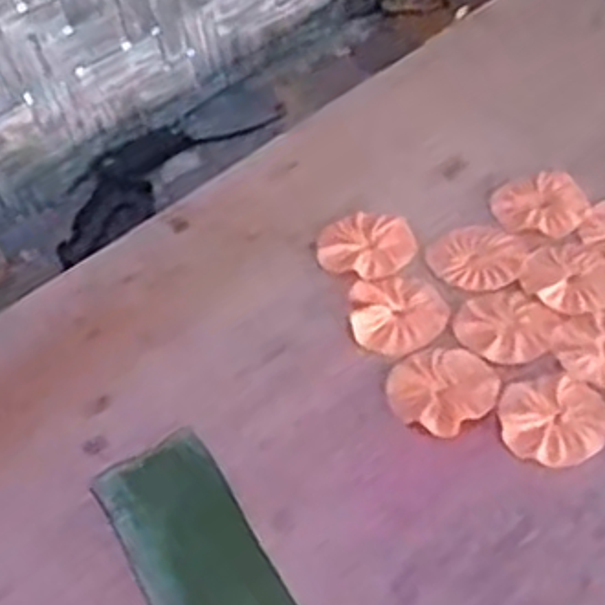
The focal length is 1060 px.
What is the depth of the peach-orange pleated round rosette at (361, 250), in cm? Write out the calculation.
Edge pixels: (315, 242), (418, 252)
Actual size: about 8.1 cm
Size in the image = sqrt((418 - 315)^2 + (252 - 242)^2) = 103 px
Depth = focal length * actual size / size in the image = 1060 * 8.1 / 103 = 83.4 cm
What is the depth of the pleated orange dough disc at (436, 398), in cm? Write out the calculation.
Edge pixels: (384, 389), (501, 389)
Actual size: about 8.1 cm
Size in the image = 501 - 384 = 117 px
Depth = focal length * actual size / size in the image = 1060 * 8.1 / 117 = 73.4 cm
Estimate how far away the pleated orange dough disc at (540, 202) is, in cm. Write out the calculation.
Edge pixels: (489, 206), (591, 206)
Actual size: about 8.3 cm
Size in the image = 591 - 489 = 102 px
Depth = focal length * actual size / size in the image = 1060 * 8.3 / 102 = 86.3 cm
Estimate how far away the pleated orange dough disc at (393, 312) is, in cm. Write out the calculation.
Edge pixels: (347, 317), (449, 317)
Actual size: about 7.5 cm
Size in the image = 449 - 347 = 102 px
Depth = focal length * actual size / size in the image = 1060 * 7.5 / 102 = 77.9 cm
